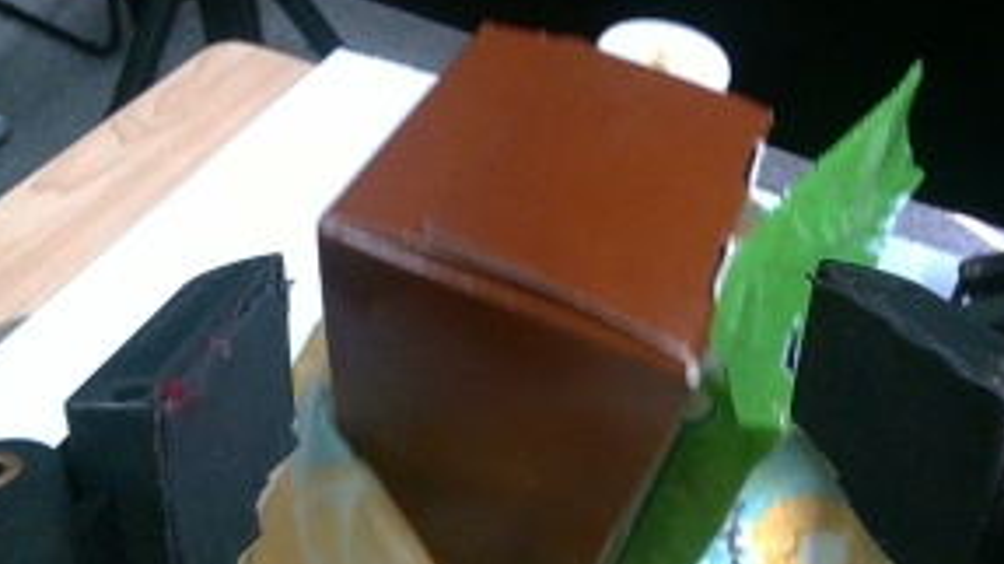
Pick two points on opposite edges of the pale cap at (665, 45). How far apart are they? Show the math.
Real size ≈ 2.7 cm
Edges: (610, 26), (728, 68)
Size in pixels = √((728 − 610)² + (68 − 26)²) = 125 px
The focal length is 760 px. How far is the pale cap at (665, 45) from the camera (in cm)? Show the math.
Depth = focal length × real size / size in pixels = 760 × 2.7 / 125 = 16.4 cm
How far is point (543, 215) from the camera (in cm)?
9.2
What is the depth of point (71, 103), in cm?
137.8
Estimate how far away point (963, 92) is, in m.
1.096
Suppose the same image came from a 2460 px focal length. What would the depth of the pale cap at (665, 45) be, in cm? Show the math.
Depth = focal length × real size / size in pixels = 2460 × 2.7 / 125 = 53.1 cm
